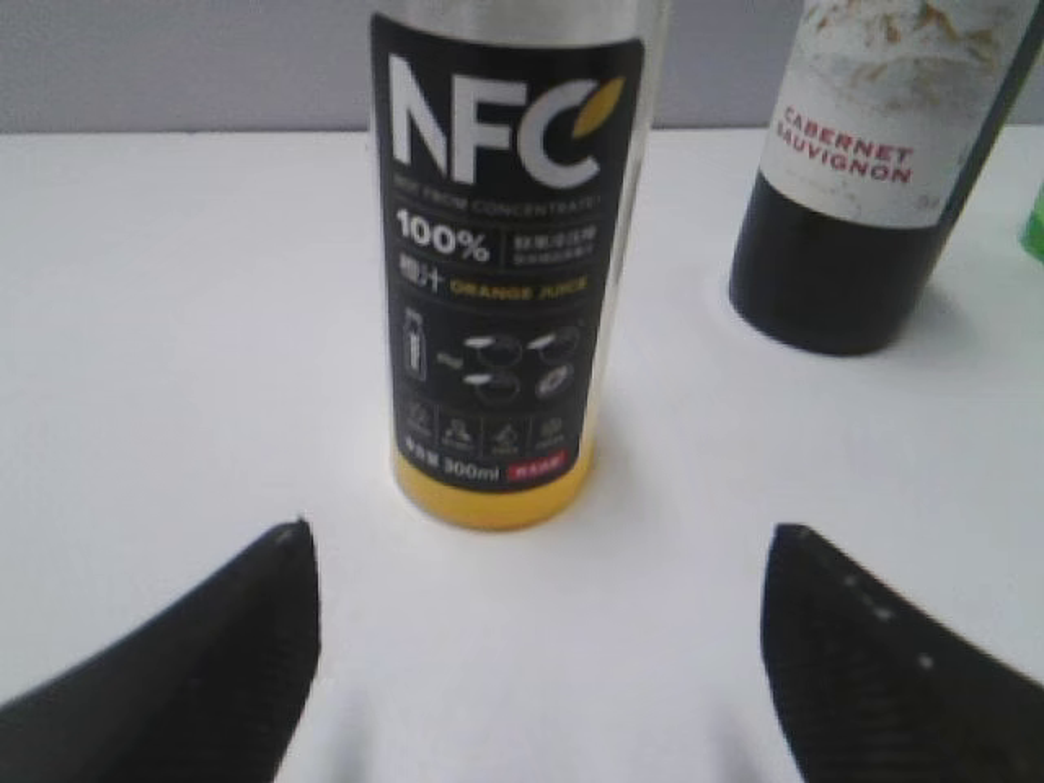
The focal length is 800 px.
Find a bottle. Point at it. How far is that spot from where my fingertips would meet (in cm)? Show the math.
Where the fingertips would meet: at (541, 585), depth ≈ 12.0 cm
Bottle: at (898, 93), depth ≈ 20.0 cm
Forward = object depth − fingertip depth = 20.0 − 12.0 = 8.0 cm
Right of the fingertips ≈ 9.0 cm
Down from the fingertips ≈ -10.1 cm
Total distance = √(forward² + right² + down²) = √(8.0² + 9.0² + (-10.1)²) = 15.7 cm
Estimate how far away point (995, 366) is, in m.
0.259
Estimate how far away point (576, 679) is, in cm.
16.6
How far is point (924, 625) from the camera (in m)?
0.088
